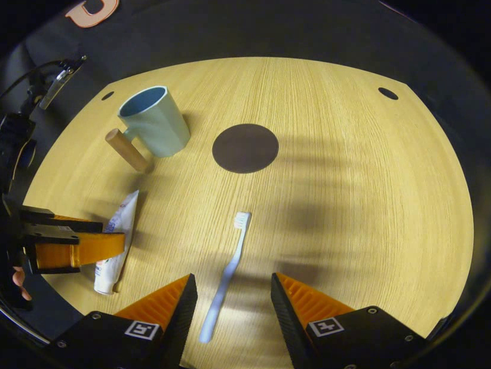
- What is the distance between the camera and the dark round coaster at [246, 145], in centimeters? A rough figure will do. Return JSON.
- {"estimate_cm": 24}
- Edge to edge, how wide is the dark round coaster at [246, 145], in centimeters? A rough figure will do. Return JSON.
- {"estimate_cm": 9}
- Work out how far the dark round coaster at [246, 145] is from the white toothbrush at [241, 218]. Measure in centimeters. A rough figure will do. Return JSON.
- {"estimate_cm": 11}
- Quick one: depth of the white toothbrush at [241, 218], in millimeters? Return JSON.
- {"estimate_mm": 204}
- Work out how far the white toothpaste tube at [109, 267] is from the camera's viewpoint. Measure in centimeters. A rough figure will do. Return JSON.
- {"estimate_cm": 19}
